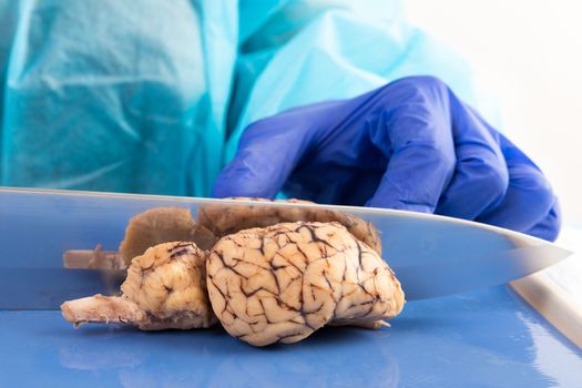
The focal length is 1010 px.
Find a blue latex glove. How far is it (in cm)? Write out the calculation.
Location: (397, 160)
Edges: (241, 140), (543, 176)
Apparent size = sqrt((543 - 241)^2 + (176 - 140)^2) = 304 px
True size: about 13.5 cm
Distance = focal length * true size / apparent size = 1010 * 13.5 / 304 = 44.9 cm
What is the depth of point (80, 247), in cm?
31.7
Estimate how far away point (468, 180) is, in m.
0.419
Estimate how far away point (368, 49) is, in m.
0.559
